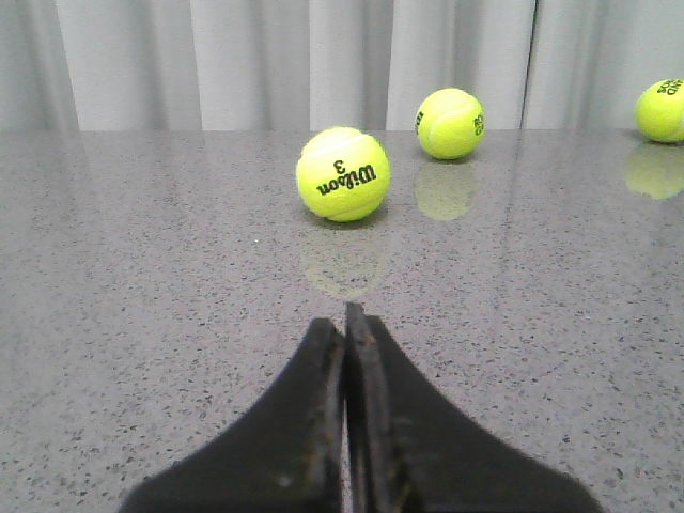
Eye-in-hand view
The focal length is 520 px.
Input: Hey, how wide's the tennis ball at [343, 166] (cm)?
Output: Something like 6.5 cm.
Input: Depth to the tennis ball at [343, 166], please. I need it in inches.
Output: Somewhere near 13.9 in.
